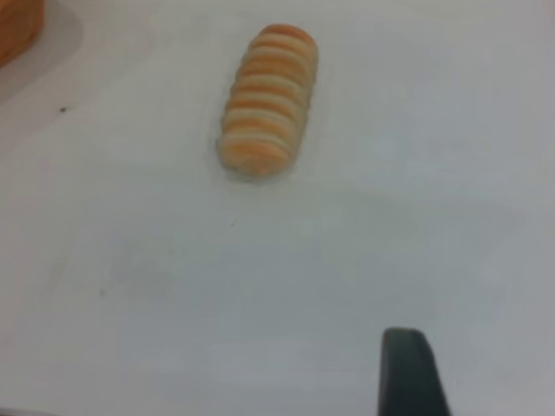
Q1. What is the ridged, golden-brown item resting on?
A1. It is resting on a pale, flat surface.

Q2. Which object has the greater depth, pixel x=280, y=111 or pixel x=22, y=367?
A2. pixel x=280, y=111

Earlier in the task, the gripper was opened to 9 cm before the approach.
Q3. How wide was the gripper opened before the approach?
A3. The gripper was opened to 9 cm.

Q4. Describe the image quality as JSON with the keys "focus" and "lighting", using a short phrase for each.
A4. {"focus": "slightly soft", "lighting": "even and diffuse"}

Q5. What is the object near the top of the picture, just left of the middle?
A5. A bread roll with ridges

